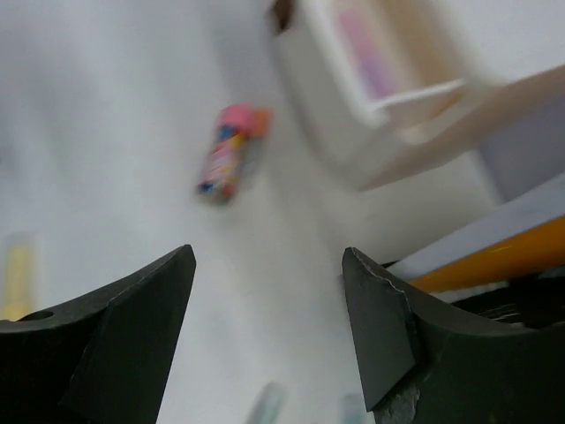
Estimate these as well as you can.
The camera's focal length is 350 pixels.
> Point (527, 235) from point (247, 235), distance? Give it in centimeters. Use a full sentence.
The actual distance between point (527, 235) and point (247, 235) is close to 27.8 cm.
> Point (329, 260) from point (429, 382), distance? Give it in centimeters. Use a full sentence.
The actual distance between point (329, 260) and point (429, 382) is close to 36.5 cm.
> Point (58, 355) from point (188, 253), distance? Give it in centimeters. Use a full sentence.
The actual distance between point (58, 355) and point (188, 253) is close to 8.2 cm.
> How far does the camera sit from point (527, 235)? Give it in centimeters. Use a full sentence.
As far as I can tell, point (527, 235) is 23.4 cm from the camera.
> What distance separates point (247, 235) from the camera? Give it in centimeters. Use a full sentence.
Point (247, 235) sits 41.6 cm from the camera.
